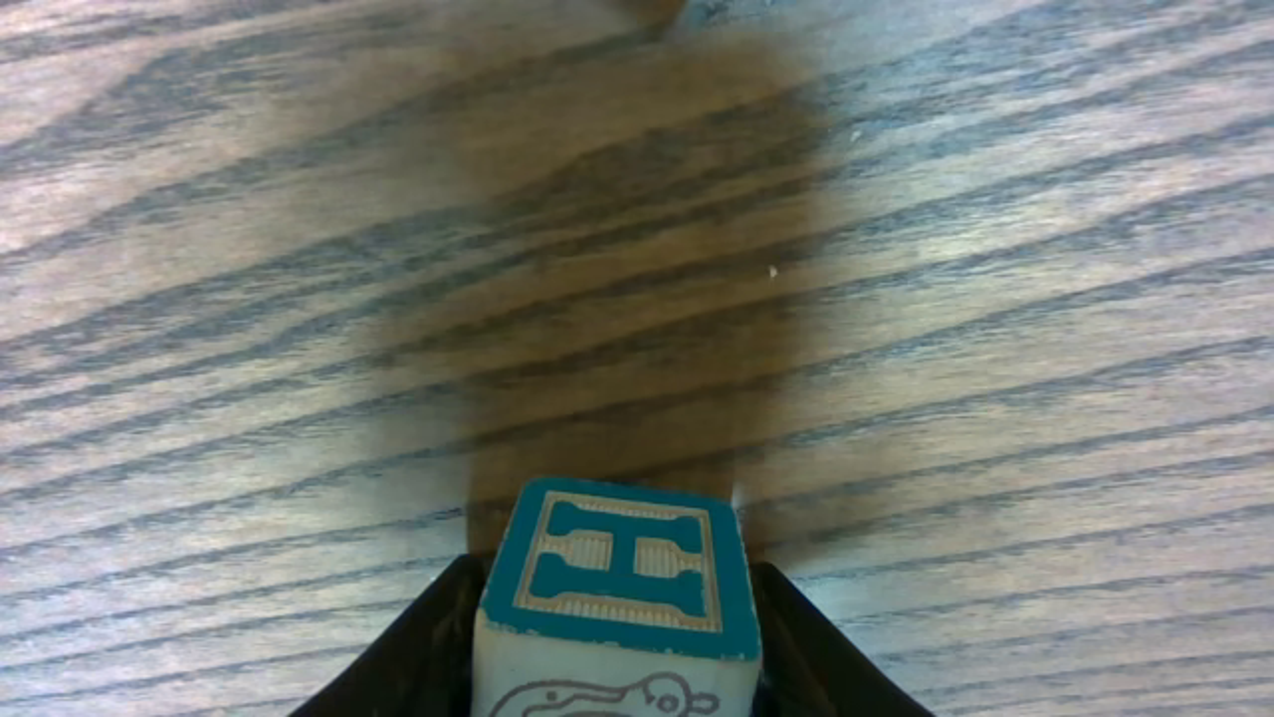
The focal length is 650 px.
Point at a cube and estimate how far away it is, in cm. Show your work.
Location: (618, 634)
Endpoints: (482, 597), (751, 597)
Size in the image = 751 - 482 = 269 px
Physical size ≈ 3.0 cm
Distance from the camera = focal length × physical size / size in the image = 650 × 3.0 / 269 = 7.2 cm
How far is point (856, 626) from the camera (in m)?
0.10
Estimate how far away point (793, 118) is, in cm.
7.4
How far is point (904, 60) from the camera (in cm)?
7.1
